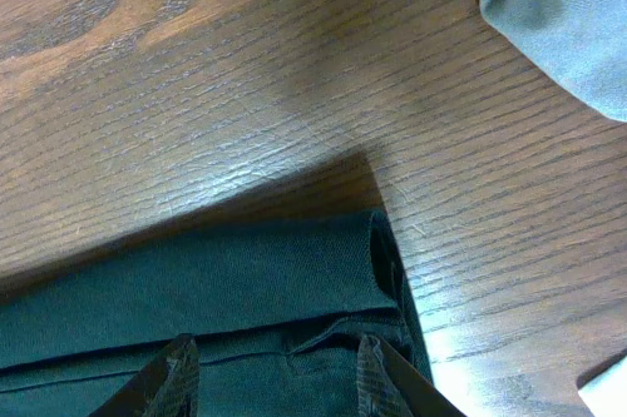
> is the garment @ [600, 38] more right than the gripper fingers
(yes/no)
Yes
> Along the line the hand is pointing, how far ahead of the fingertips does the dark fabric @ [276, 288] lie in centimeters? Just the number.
6.1
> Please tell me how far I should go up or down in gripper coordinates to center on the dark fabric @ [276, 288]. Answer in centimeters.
down by 2.0
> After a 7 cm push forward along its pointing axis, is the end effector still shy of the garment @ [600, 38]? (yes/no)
No
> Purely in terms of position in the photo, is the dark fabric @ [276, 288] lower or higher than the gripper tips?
Higher
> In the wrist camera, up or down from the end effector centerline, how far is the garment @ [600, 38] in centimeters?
up by 7.0
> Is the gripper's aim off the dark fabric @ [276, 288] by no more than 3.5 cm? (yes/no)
Yes
